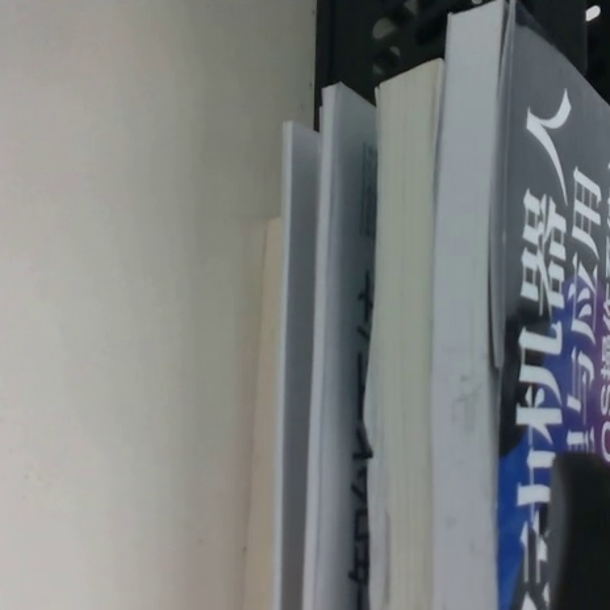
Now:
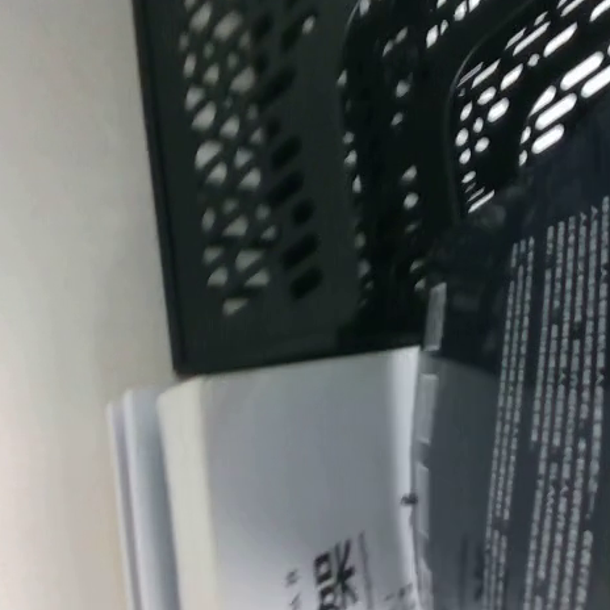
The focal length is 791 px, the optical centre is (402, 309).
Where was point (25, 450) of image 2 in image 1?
[173, 210]
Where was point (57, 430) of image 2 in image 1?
[207, 203]
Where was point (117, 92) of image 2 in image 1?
out of view
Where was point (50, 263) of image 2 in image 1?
[223, 21]
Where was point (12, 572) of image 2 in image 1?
[141, 342]
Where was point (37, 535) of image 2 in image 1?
[172, 311]
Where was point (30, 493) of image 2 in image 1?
[172, 261]
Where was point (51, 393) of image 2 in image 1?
[207, 160]
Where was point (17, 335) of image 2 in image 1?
[182, 82]
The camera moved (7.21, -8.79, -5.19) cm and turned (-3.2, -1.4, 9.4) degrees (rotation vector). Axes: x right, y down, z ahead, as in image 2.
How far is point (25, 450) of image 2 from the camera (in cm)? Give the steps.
Same point in image 1: (173, 210)
Lens distortion: small
Without the rotation = (173, 210) rotated by (3.2, 1.4, -9.4) degrees = (175, 203)
Disparity in y = 203 - 450 = -247 px
Pixels from centre = 203 - 309 = -106 px
Depth = (focal length * move down - pixels from centre * move ahead) / disparity = (791 * (-8.79) - (-106) * (-5.19)) / (-247) = (-6952.89 - 550.14) / (-247) = -7503.03 / (-247) = 30.4 cm
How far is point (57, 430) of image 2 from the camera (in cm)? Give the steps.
Same point in image 1: (207, 203)
Lens distortion: small
Without the rotation = (207, 203) rotated by (3.2, 1.4, -9.4) degrees = (208, 191)
Disparity in y = 191 - 430 = -239 px
Pixels from centre = 191 - 309 = -118 px
Depth = (focal length * move down - pixels from centre * move ahead) / disparity = (791 * (-8.79) - (-118) * (-5.19)) / (-239) = (-6952.89 - 612.42) / (-239) = -7565.31 / (-239) = 31.7 cm
